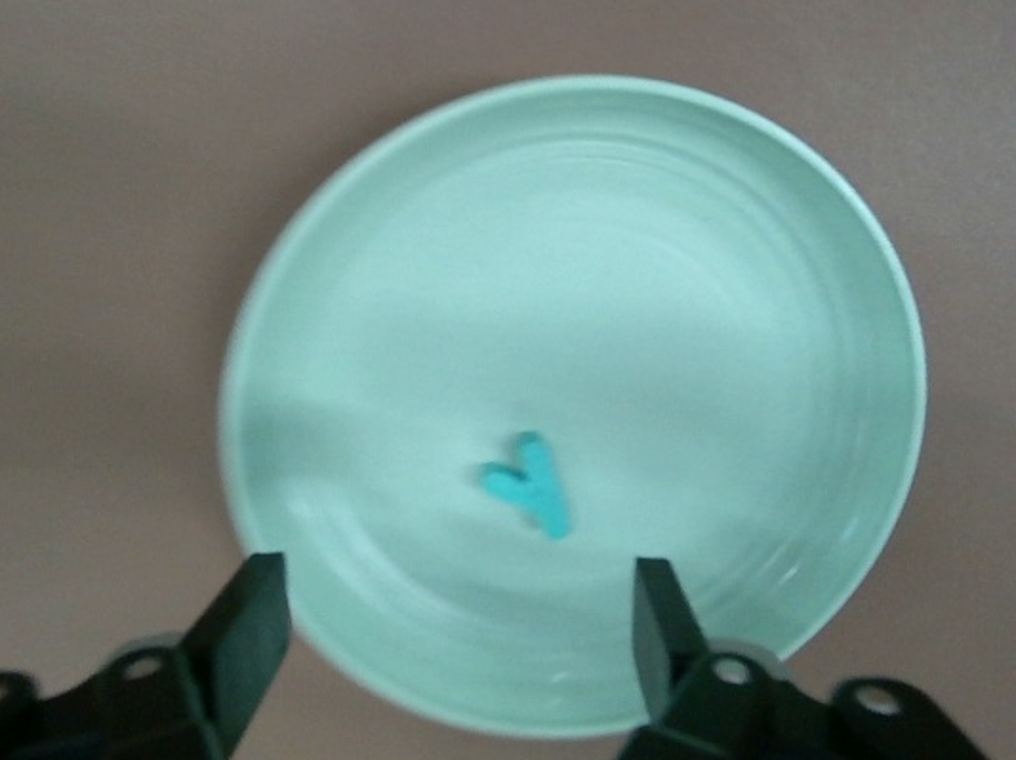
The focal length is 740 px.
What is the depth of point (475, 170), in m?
0.202
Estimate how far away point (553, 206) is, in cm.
21.1
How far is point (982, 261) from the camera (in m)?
0.233
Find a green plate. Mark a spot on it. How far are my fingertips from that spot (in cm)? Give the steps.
Where the fingertips would meet: at (465, 587), depth ≈ 16.4 cm
Green plate: at (662, 279), depth ≈ 21.9 cm
Ahead = object depth − fingertip depth = 21.9 − 16.4 = 5.5 cm
Right of the fingertips ≈ 5.5 cm
Down from the fingertips ≈ -7.2 cm
Straight-line distance = √(ahead² + right² + down²) = √(5.5² + 5.5² + (-7.2)²) = 10.6 cm
